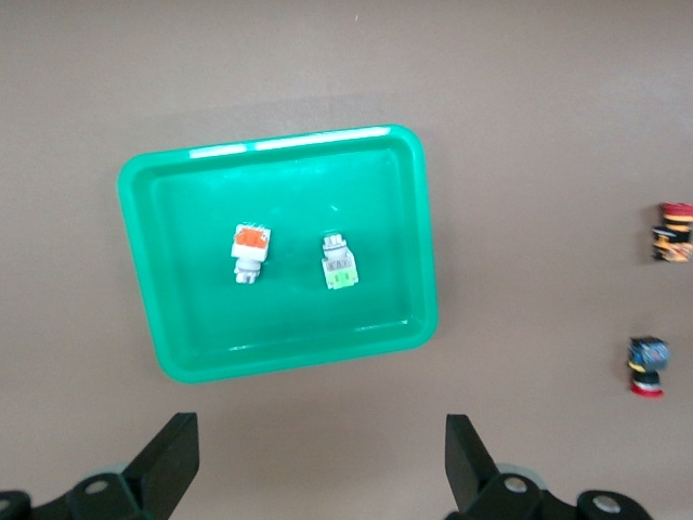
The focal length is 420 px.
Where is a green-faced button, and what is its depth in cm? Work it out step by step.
Position in the image: (337, 261)
Edges: (332, 234), (343, 287)
Span in the image = sqrt((343 - 332)^2 + (287 - 234)^2) = 54 px
Physical span: about 6.2 cm
Depth = focal length * physical span / span in the image = 420 * 6.2 / 54 = 48.2 cm
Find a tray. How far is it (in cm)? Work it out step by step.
Position in the image: (183, 303)
Edges: (136, 273), (431, 232)
Span in the image = sqrt((431 - 136)^2 + (273 - 232)^2) = 298 px
Physical span: about 33.3 cm
Depth = focal length * physical span / span in the image = 420 * 33.3 / 298 = 46.9 cm
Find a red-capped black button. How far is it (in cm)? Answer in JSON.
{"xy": [649, 365], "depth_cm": 55.6}
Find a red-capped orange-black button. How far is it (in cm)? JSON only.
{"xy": [674, 233], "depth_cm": 53.0}
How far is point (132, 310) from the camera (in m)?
0.493
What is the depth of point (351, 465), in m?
0.565
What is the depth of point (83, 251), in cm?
47.4
